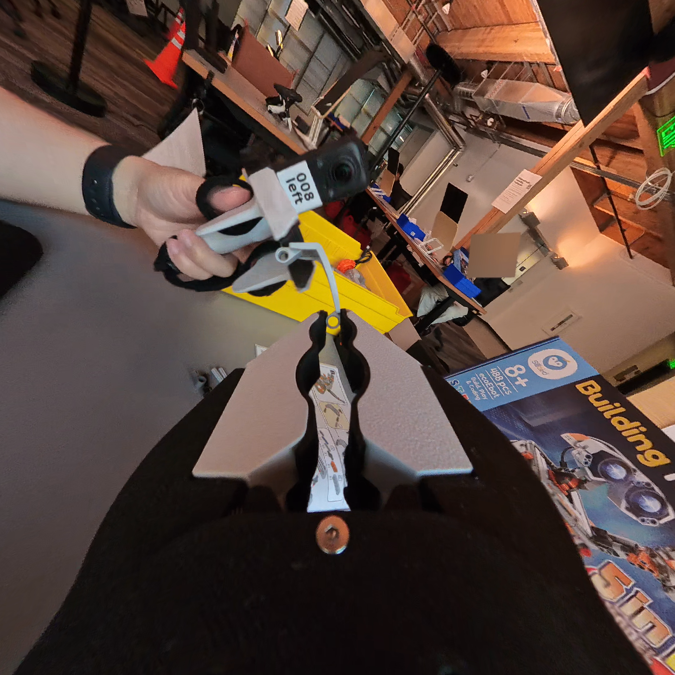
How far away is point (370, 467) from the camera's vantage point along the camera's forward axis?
72 millimetres

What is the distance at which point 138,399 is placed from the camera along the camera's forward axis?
0.211 metres

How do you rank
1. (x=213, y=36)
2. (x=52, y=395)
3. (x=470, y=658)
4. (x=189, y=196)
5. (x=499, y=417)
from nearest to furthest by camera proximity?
1. (x=470, y=658)
2. (x=52, y=395)
3. (x=189, y=196)
4. (x=499, y=417)
5. (x=213, y=36)

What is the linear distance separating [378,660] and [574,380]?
1.215 ft

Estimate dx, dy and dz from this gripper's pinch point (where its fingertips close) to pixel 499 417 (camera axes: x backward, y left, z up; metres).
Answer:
(-0.159, -0.180, -0.102)

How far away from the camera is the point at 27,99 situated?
159.4 centimetres

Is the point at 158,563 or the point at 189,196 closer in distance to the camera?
the point at 158,563

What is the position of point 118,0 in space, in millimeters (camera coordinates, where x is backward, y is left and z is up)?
(-4220, 3261, 5027)

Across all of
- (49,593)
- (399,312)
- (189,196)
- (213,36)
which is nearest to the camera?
(49,593)

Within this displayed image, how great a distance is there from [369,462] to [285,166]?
263 millimetres

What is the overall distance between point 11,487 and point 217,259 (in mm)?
172

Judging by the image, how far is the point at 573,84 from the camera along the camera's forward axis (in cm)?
237.3

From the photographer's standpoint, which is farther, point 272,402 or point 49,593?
point 49,593

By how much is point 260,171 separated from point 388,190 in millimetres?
3637

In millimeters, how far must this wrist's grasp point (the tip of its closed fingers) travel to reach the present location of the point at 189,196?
152

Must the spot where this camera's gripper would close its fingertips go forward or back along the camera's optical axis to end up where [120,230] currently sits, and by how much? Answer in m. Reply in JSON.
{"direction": "forward", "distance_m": 0.167}

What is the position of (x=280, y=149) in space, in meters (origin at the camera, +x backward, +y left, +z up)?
(-1.396, 0.282, 0.926)

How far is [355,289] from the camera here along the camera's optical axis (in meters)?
0.394

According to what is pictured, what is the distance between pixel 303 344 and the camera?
10.7 centimetres

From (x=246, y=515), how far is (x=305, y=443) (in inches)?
0.84

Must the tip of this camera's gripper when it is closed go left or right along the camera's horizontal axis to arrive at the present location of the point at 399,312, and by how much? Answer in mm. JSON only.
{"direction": "right", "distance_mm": 107}

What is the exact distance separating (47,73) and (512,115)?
5.165 metres

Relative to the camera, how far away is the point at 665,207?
3.658m

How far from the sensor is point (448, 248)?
7.833 feet

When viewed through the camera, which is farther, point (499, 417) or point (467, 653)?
point (499, 417)

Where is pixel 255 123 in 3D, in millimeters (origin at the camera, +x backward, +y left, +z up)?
(-1295, 375, 977)

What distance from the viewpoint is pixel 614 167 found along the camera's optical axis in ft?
13.940
